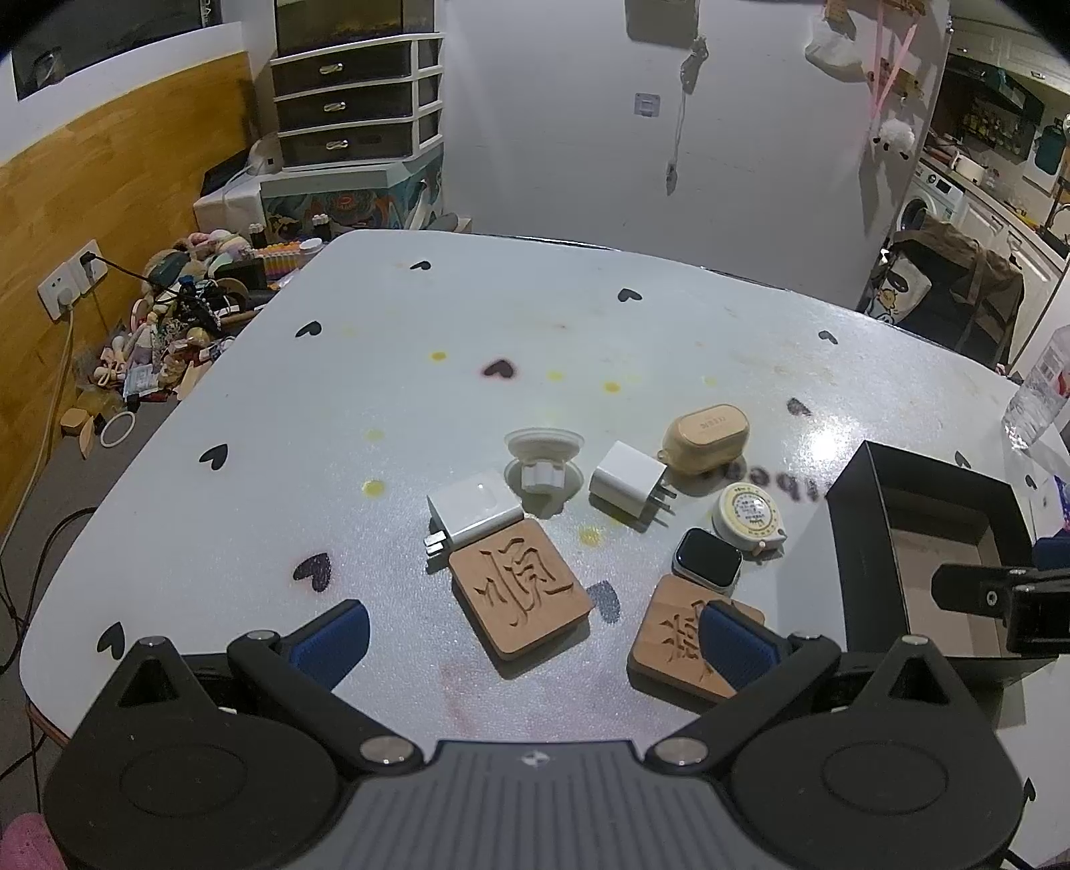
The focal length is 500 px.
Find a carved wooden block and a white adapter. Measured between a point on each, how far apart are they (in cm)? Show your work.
Carved wooden block: at (514, 578), depth ≈ 30.1 cm
White adapter: at (469, 508), depth ≈ 31.8 cm
Offset across the image ≈ 5.1 cm
Depth offset = 31.8 − 30.1 = 1.7 cm
Straight-line distance = √(offset across the image² + depth offset²) = √(5.1² + 1.7²) = 5.4 cm
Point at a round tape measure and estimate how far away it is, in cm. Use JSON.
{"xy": [748, 520], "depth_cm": 33.4}
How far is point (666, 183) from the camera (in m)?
0.98
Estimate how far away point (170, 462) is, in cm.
36.2
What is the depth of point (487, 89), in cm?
86.9
